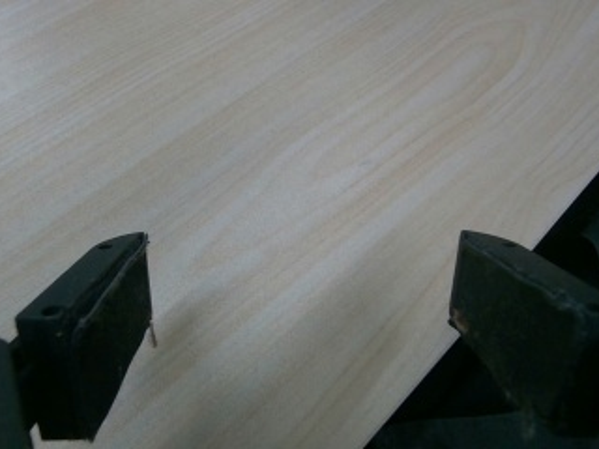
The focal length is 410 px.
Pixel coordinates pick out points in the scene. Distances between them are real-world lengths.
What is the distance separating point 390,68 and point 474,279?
11.0 centimetres

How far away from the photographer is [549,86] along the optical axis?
6.76 inches

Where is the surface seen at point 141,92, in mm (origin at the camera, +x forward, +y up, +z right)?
(149, 50, -60)

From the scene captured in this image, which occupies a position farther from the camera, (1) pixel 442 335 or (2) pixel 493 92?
(2) pixel 493 92

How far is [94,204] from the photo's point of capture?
5.01 inches

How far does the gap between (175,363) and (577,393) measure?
90 millimetres

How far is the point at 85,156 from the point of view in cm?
13.5

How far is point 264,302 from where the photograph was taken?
0.120m

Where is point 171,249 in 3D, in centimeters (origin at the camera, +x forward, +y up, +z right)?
(12.4, -0.8, -4.0)

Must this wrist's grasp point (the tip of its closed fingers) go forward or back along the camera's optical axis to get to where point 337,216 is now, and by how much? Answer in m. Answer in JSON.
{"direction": "forward", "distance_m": 0.022}

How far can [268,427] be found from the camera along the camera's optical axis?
106 mm

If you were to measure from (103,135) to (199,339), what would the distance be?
80 mm

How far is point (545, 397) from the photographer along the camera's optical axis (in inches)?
2.72

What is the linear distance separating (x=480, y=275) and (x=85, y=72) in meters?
0.153

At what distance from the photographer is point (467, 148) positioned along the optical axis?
15.3 centimetres

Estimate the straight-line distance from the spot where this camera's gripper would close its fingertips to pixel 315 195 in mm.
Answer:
30

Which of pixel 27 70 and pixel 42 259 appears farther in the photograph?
pixel 27 70

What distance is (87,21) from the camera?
16.2 cm

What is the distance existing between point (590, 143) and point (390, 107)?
7.6 centimetres

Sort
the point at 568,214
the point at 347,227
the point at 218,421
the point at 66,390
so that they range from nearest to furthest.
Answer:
the point at 66,390 < the point at 218,421 < the point at 347,227 < the point at 568,214

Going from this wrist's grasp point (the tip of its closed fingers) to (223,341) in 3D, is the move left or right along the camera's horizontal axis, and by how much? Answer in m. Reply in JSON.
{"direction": "left", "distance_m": 0.023}

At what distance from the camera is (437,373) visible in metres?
0.118

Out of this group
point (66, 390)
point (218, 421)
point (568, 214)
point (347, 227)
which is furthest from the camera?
point (568, 214)

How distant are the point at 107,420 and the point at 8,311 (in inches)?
1.70

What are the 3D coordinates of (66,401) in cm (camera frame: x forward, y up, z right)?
(6.1, -2.8, -3.7)

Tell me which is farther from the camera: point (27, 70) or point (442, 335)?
point (27, 70)

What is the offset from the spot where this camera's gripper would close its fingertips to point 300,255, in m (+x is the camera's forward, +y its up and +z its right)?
(0.014, -0.002, -0.001)
